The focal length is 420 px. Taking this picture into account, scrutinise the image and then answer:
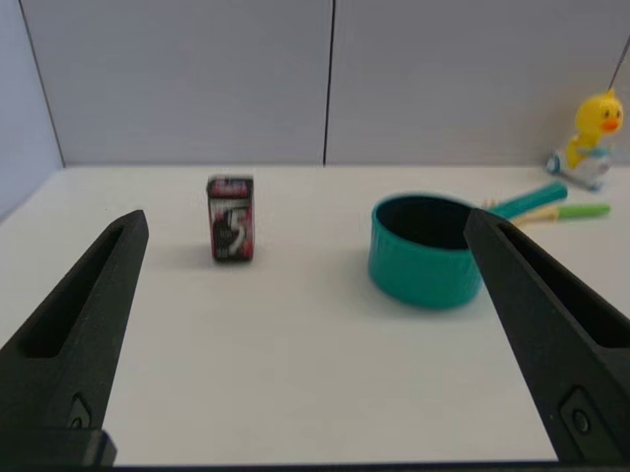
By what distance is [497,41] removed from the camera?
0.609 m

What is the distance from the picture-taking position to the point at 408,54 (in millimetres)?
607

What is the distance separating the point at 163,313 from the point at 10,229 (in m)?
0.261

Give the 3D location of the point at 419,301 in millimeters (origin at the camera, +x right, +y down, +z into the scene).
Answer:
(92, 59, 388)

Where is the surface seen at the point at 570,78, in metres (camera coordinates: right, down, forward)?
(0.370, -0.230, 0.647)

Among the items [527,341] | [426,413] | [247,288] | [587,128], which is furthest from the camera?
[587,128]

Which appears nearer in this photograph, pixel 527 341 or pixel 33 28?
pixel 527 341

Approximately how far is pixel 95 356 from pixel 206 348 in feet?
0.863

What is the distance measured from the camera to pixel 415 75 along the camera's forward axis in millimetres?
622

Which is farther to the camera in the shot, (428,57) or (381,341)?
(428,57)

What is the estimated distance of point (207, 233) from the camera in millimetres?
479

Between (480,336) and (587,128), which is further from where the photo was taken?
(587,128)

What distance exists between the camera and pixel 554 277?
0.095 metres

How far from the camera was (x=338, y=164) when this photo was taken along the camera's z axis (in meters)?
0.681

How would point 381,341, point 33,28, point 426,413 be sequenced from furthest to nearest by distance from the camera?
point 33,28 → point 381,341 → point 426,413

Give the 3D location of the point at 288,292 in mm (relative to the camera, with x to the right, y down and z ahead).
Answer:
(-26, 53, 396)

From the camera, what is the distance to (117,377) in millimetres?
298

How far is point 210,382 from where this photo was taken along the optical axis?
0.987ft

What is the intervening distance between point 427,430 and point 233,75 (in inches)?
20.18

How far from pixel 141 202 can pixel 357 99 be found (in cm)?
34.2

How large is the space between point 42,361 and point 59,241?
0.452 metres

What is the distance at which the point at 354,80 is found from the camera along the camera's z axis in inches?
24.32

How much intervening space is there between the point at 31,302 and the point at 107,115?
13.66 inches
